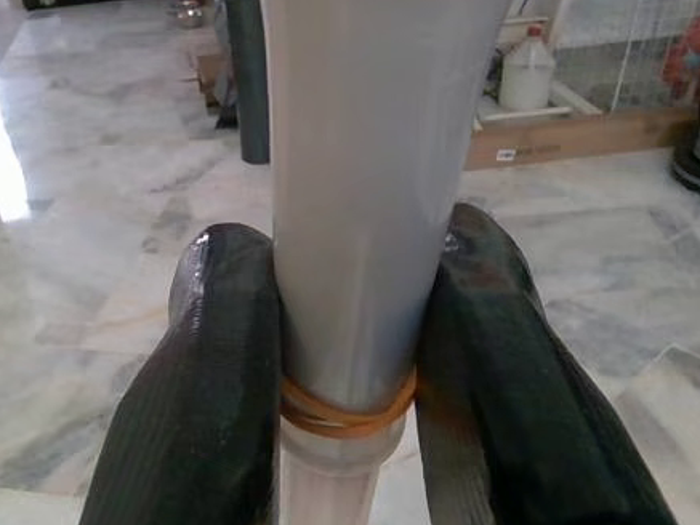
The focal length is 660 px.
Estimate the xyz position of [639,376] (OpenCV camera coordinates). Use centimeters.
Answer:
(49.6, 19.4, 117.9)

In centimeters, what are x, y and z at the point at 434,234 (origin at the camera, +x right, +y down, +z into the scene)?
(1.0, -0.3, 7.6)

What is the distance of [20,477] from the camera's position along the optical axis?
100.0 cm

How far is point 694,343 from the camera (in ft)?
4.091

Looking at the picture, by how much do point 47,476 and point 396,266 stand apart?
109.2cm

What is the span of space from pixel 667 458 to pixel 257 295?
3.669 feet

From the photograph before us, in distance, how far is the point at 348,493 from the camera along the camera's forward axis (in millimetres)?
124

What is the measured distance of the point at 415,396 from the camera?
9.8 cm

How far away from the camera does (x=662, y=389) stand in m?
1.156

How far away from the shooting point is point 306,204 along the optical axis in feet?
0.235

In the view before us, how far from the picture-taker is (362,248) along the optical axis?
0.072 m

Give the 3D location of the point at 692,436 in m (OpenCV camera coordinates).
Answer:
(0.531, 0.268, 1.081)

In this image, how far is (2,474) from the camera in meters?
1.002

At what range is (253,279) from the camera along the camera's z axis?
0.281 ft

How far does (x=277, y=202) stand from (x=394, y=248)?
15mm

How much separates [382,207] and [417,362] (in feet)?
0.105
